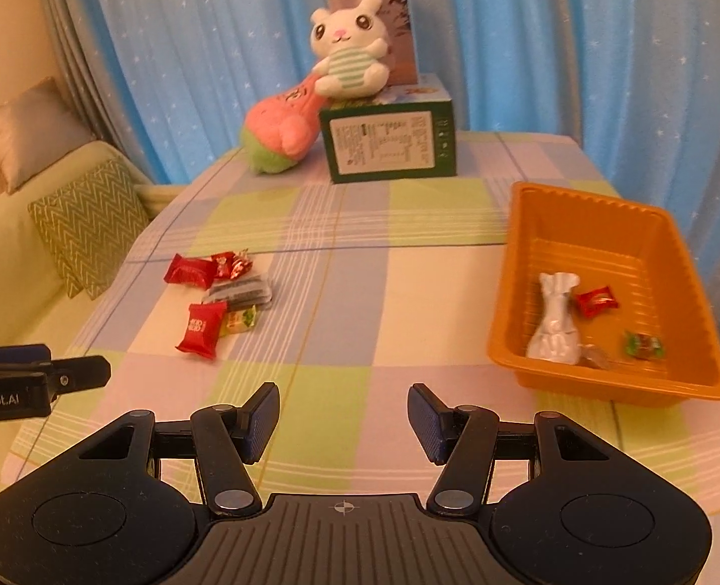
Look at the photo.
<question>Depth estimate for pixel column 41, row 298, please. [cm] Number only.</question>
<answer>100.3</answer>
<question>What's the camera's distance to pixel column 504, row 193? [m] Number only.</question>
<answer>0.520</answer>
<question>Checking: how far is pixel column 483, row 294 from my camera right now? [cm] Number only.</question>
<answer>38.3</answer>
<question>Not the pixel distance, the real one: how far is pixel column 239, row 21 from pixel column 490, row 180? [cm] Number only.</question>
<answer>77.1</answer>
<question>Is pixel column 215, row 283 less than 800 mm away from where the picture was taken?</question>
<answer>yes</answer>
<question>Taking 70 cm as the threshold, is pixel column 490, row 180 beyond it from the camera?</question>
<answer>no</answer>
